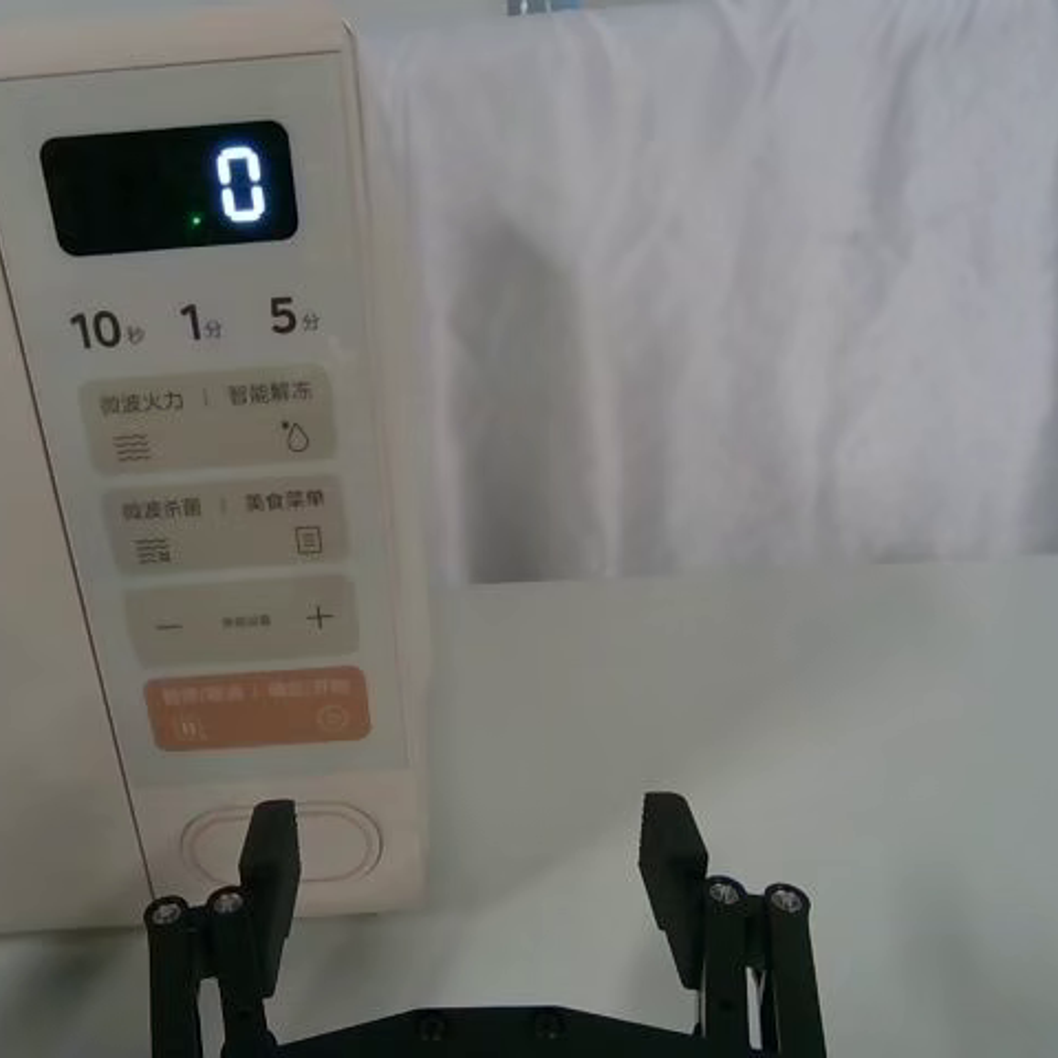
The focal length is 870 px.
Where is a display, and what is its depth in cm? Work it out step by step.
Position in the image: (206, 186)
Edges: (48, 198), (292, 178)
Apparent size = sqrt((292 - 48)**2 + (198 - 178)**2) = 245 px
Actual size ~ 5.3 cm
Depth = focal length * actual size / apparent size = 870 * 5.3 / 245 = 18.8 cm
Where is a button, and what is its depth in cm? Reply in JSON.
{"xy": [338, 838], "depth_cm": 25.2}
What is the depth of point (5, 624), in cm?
22.5
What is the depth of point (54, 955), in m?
0.272
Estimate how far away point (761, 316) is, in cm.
52.4
